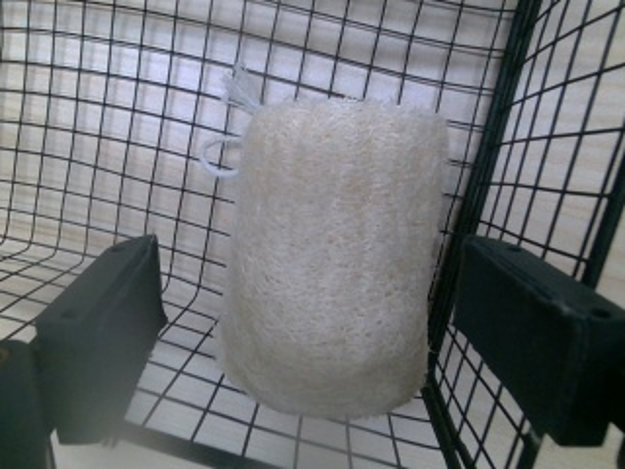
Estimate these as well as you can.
(1) What's farther from the viewpoint: the spot at pixel [327, 225] or the spot at pixel [161, 217]? Answer in a sentence.
Solution: It's the spot at pixel [161, 217].
(2) Give me the depth of the loofah seen at [336, 255]. Tell me briefly.
Solution: About 10.3 centimeters.
(3) How far off is the spot at pixel [18, 98] from whoever took this picture? Answer in a sentence.
Solution: It's roughly 17.0 centimeters from the lens.
(4) depth of the spot at pixel [239, 192]
Tell me briefly.
Solution: Roughly 11.5 centimeters.
(5) Let me know the depth of the spot at pixel [557, 421]. Tell me briefly.
Solution: Around 6.8 centimeters.
